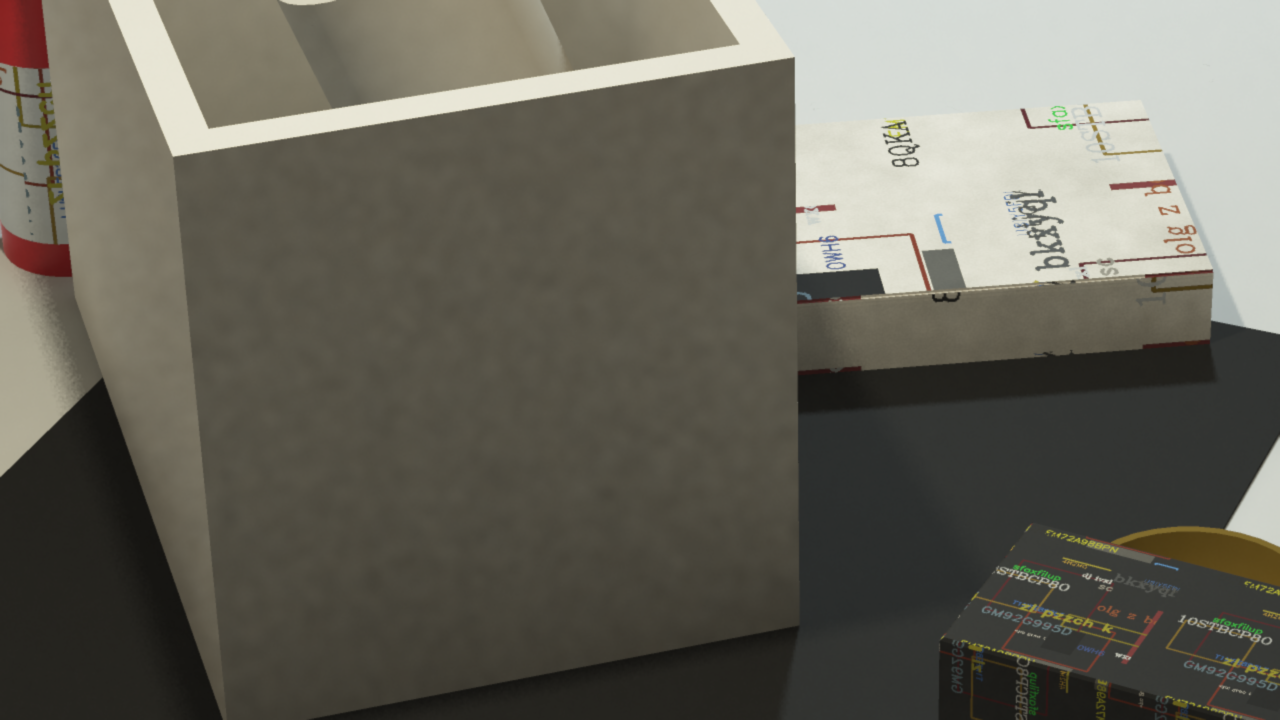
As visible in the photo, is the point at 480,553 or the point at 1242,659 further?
the point at 480,553

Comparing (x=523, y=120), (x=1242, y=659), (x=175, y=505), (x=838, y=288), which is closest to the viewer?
(x=1242, y=659)

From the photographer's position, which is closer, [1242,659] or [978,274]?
[1242,659]

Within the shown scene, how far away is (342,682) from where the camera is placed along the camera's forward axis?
142.7 cm

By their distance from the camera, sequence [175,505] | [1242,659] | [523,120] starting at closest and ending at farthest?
[1242,659] → [523,120] → [175,505]

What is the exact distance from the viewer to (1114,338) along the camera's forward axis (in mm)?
1613

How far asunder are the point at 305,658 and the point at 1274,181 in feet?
1.67

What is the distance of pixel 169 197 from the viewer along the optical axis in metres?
1.33

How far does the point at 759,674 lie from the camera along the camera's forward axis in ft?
4.74

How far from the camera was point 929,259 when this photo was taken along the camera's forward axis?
1614 millimetres

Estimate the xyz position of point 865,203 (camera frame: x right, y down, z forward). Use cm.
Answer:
(8.7, -6.0, 165.2)

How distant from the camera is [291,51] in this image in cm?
162.8

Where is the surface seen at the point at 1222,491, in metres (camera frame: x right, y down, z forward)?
(0.209, 0.047, 1.533)

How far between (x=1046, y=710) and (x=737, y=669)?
378 millimetres

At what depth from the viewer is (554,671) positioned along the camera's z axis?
1450mm

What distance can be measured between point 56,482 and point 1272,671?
0.62 metres

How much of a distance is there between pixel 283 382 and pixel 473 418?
6.6 cm

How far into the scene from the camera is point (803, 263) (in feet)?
5.30

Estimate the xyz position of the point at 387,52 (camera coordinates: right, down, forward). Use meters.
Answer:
(-0.085, -0.103, 1.436)

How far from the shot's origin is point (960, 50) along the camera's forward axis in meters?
1.83

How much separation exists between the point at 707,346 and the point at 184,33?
310mm

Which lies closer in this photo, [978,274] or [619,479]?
[619,479]

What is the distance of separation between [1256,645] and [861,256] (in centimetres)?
55.8
